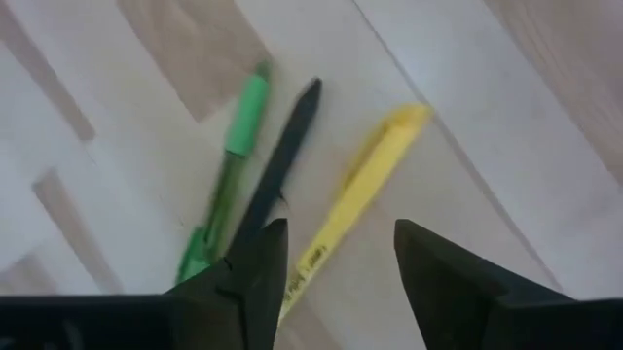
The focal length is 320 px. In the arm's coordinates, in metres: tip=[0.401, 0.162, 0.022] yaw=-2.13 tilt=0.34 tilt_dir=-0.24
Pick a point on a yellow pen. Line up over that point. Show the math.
Yellow pen: at (365, 190)
Spot straight below the gripper: (344, 220)
Error right in the picture: about 0.010 m
Error up in the picture: about 0.013 m
Picture right, in the arm's axes = (cos(yaw), sin(yaw)) = (cos(-2.13), sin(-2.13)) = (-0.531, -0.848)
Picture up, in the arm's axes = (-sin(yaw), cos(yaw)) = (0.848, -0.531)
Move = error right * picture right + error up * picture up = 0.010 * (-0.531, -0.848) + 0.013 * (0.848, -0.531) = (0.006, -0.015) m
Goal = tip + move = (0.401, 0.162) + (0.006, -0.015) = (0.407, 0.147) m
Length of the move = sqrt(0.006^2 + (-0.015)^2) = 0.016 m
Lined up before the move (within 0.02 m)? 0.016 < 0.02, so yes
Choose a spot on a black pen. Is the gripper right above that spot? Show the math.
Black pen: at (282, 159)
Spot straight below the gripper: (344, 220)
Error right in the picture: about -0.026 m
Error up in the picture: about 0.025 m
Picture right, in the arm's axes = (cos(yaw), sin(yaw)) = (cos(-2.13), sin(-2.13)) = (-0.531, -0.848)
Picture up, in the arm's axes = (-sin(yaw), cos(yaw)) = (0.848, -0.531)
Move = error right * picture right + error up * picture up = -0.026 * (-0.531, -0.848) + 0.025 * (0.848, -0.531) = (0.035, 0.009) m
Goal = tip + move = (0.401, 0.162) + (0.035, 0.009) = (0.436, 0.171) m
Length of the move = sqrt(0.035^2 + 0.009^2) = 0.036 m
Lined up (within 0.02 m)? 0.036 >= 0.02, so no
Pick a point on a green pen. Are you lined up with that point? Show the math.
Green pen: at (238, 146)
Spot straight below the gripper: (344, 220)
Error right in the picture: about -0.044 m
Error up in the picture: about 0.031 m
Picture right, in the arm's axes = (cos(yaw), sin(yaw)) = (cos(-2.13), sin(-2.13)) = (-0.531, -0.848)
Picture up, in the arm's axes = (-sin(yaw), cos(yaw)) = (0.848, -0.531)
Move = error right * picture right + error up * picture up = -0.044 * (-0.531, -0.848) + 0.031 * (0.848, -0.531) = (0.050, 0.021) m
Goal = tip + move = (0.401, 0.162) + (0.050, 0.021) = (0.451, 0.183) m
Length of the move = sqrt(0.050^2 + 0.021^2) = 0.054 m
Lined up (within 0.02 m)? 0.054 >= 0.02, so no
